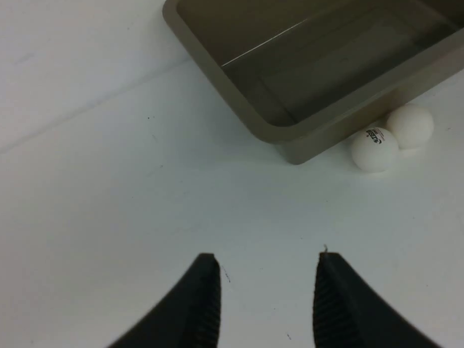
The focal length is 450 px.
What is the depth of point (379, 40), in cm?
50.5
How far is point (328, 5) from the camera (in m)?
0.538
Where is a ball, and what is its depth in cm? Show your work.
Location: (374, 147)
Edges: (352, 154), (398, 145)
Size in pixels = √((398 - 352)² + (154 - 145)²) = 47 px
Actual size ≈ 3.9 cm
Depth = focal length × actual size / size in pixels = 450 × 3.9 / 47 = 37.3 cm
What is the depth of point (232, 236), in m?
0.400
